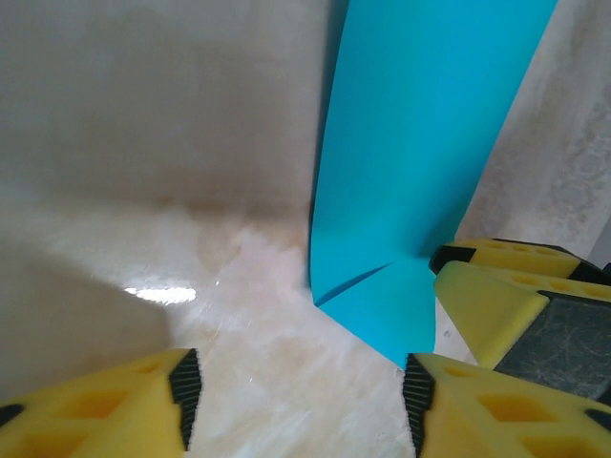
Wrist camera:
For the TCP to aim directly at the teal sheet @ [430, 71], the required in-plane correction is 4.2 cm to the right and 6.6 cm up.
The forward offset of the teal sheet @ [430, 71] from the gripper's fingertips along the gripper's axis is 6.4 cm.
